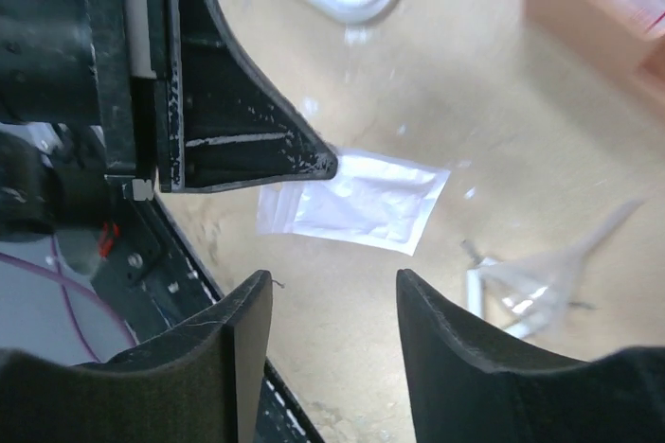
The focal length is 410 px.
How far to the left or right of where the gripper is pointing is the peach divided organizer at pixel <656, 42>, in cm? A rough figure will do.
About 14 centimetres to the right.
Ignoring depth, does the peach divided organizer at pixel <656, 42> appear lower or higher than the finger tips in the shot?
In the shot, the peach divided organizer at pixel <656, 42> appears higher than the finger tips.
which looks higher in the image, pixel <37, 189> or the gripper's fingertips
Pixel <37, 189> is higher in the image.
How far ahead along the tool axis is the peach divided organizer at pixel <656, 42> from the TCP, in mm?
100 millimetres along the approach axis.
